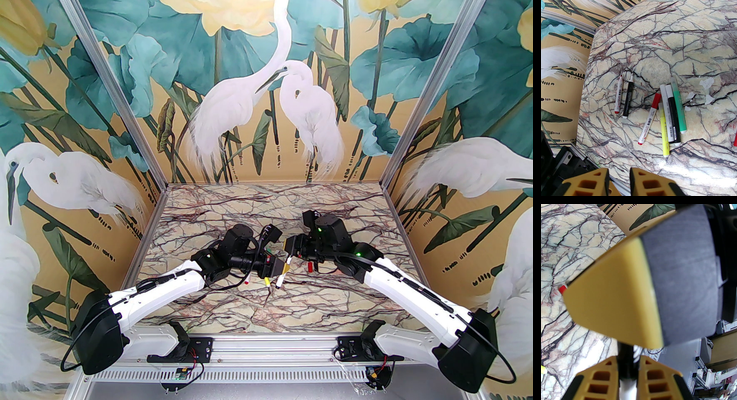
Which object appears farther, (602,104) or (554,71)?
(554,71)

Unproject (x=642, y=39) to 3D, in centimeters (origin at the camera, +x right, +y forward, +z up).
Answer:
(1.6, 40.1, 19.8)

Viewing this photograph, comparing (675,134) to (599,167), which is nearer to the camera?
(675,134)

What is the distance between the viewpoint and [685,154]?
0.845 feet

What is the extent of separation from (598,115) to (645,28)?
380 millimetres

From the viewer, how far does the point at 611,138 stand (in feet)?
1.397

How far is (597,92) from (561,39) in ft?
1.352

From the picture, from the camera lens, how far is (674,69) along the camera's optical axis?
31.2cm

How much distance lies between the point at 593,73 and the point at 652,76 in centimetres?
34.2

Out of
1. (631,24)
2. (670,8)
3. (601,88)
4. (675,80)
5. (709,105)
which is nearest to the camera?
(709,105)

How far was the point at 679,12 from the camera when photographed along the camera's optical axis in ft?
1.021

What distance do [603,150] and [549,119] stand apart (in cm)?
37.0

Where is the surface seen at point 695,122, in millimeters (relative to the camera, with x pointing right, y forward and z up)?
(126, 258, -52)

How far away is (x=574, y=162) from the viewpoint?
14.3cm

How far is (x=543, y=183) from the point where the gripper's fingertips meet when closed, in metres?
0.105

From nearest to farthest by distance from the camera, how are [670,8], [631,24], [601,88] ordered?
[670,8], [631,24], [601,88]

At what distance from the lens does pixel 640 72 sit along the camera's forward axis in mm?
385

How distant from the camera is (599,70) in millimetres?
551

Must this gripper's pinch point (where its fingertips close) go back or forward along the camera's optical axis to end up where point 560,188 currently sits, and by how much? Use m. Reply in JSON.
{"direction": "back", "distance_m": 0.044}

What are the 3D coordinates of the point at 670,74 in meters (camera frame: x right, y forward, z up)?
(0.081, 0.318, 0.058)

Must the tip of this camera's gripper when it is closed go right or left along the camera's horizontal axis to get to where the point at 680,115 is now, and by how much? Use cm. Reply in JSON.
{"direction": "right", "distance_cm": 10.3}

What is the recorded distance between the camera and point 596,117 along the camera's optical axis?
0.507m

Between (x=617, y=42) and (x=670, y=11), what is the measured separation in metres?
0.263

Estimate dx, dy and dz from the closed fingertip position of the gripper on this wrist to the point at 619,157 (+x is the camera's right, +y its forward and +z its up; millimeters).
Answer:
(-49, 299, -146)

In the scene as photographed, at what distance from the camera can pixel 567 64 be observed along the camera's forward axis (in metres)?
0.627

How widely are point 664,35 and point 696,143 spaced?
0.992 feet

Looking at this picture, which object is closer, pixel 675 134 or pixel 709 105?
pixel 709 105
